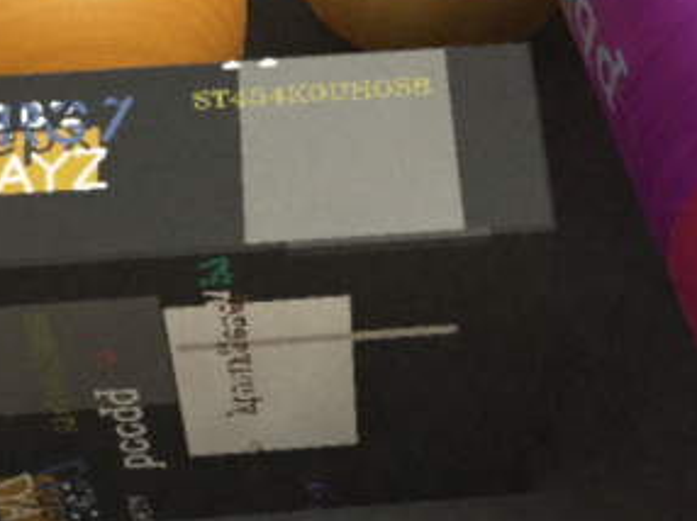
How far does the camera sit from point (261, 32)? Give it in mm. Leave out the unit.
449
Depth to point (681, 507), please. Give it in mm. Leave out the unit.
385
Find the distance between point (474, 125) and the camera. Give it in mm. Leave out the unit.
325
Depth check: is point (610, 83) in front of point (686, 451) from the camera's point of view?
yes
